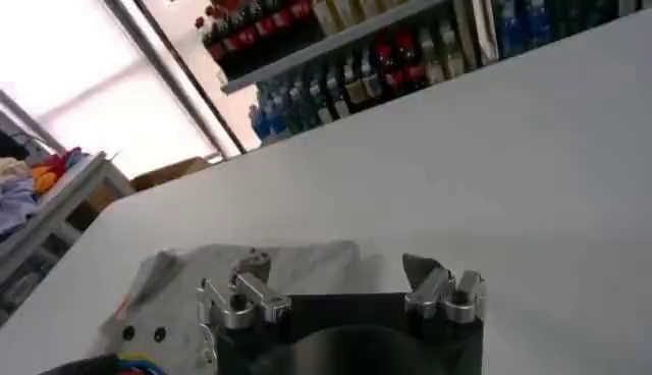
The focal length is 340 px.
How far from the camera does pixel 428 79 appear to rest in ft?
3.97

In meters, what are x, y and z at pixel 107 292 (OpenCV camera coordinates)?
(-0.304, 0.135, 0.456)

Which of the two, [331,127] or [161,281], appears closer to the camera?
[161,281]

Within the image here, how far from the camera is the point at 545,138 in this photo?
314mm

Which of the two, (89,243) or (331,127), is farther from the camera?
(89,243)

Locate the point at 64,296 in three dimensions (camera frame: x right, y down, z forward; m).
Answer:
(-0.400, 0.154, 0.503)

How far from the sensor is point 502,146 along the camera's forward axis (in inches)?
13.04

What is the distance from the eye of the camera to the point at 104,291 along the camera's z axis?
0.46m

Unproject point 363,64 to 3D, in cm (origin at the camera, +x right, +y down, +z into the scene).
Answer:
(12.3, -47.8, 125.0)

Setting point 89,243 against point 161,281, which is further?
point 89,243

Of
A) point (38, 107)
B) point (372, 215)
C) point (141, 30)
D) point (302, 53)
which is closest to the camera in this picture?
point (372, 215)

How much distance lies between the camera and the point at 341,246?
0.33 metres

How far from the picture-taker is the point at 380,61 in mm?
1221

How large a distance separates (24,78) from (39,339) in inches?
99.24

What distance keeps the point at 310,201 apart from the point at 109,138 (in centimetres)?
258.5

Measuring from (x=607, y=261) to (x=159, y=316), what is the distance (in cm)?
41.1

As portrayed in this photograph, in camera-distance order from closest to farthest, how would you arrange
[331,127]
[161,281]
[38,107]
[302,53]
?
[161,281], [331,127], [302,53], [38,107]

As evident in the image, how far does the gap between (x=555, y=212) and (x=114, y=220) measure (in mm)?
694

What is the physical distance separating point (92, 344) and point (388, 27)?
1.29m

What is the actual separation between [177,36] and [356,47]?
109.4 centimetres

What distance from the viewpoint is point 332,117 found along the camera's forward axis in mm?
1349

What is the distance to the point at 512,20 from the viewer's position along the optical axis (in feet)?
3.42

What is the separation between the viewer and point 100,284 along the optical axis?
480 mm
